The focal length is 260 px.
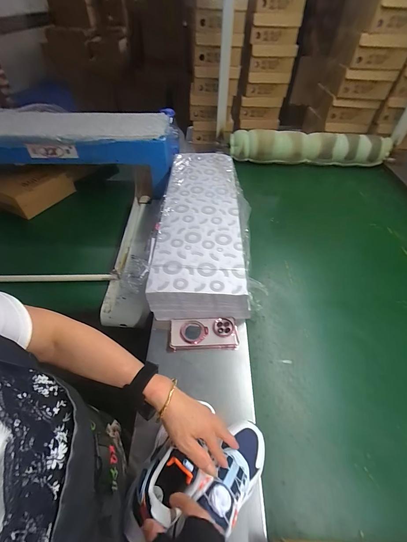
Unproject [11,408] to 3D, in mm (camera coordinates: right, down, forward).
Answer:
(-152, 109, 203)

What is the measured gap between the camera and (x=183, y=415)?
1.187 ft

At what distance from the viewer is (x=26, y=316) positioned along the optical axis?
1.002 ft

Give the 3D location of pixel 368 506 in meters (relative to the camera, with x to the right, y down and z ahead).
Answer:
(0.289, 0.412, 0.448)

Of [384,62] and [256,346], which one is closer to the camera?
[256,346]

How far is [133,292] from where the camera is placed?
778 mm

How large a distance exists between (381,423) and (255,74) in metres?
1.546

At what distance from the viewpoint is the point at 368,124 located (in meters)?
1.332

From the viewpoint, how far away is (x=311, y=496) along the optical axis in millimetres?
458

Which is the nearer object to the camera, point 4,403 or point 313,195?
point 4,403

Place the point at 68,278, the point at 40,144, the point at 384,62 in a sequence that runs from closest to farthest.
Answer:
the point at 68,278, the point at 40,144, the point at 384,62

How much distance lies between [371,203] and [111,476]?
4.645 ft

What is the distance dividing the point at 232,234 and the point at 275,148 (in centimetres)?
77.5

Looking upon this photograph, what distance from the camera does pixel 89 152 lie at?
974 millimetres

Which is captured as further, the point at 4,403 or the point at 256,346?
the point at 256,346

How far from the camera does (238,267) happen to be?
659 mm

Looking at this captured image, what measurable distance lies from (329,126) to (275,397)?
1.449 m

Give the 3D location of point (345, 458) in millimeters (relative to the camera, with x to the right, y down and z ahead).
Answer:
(274, 364, 496)

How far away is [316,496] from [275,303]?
16.26 inches

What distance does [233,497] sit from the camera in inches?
14.48

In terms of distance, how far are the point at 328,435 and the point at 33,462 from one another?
53.7 cm

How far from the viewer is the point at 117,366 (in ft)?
1.225

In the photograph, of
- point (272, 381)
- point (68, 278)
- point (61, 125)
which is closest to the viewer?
point (272, 381)
